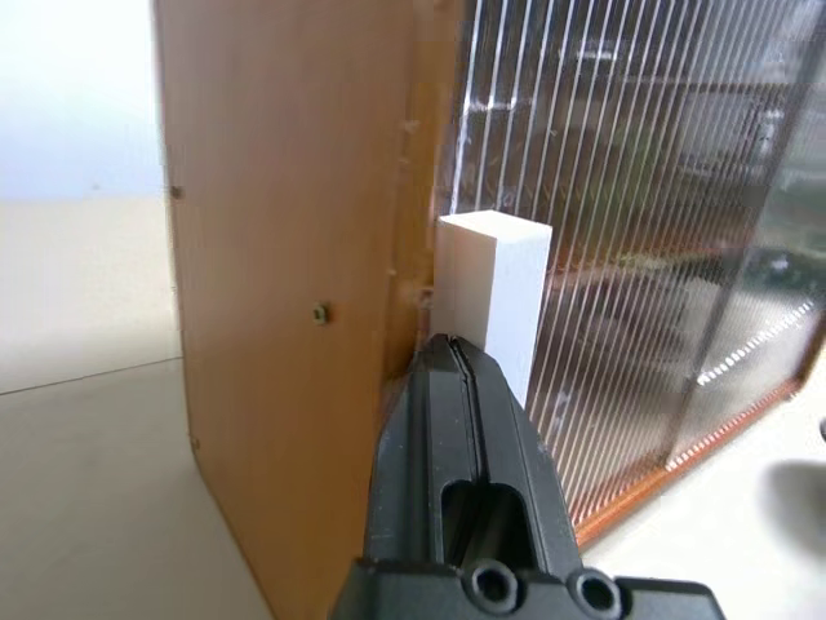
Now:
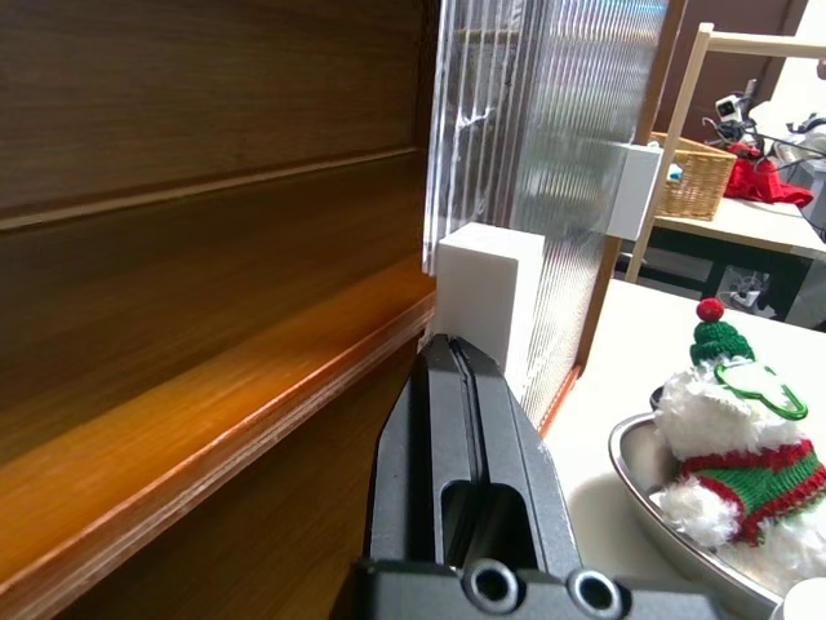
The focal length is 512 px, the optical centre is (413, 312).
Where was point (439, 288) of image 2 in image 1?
moved
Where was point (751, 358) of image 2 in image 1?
out of view
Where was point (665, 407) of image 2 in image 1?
out of view
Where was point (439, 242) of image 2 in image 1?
moved
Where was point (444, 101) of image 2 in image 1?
moved
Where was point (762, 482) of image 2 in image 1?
out of view
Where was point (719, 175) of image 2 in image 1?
out of view
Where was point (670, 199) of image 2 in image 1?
out of view
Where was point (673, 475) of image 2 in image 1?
out of view
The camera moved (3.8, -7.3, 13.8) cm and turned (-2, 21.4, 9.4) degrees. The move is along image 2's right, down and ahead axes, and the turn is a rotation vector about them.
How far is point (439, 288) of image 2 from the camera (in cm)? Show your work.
In image 1: it moved, so can't triangulate
Depth ≈ 11.1 cm
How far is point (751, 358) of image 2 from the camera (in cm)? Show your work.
In image 1: out of view, so can't triangulate
Depth ≈ 28.6 cm
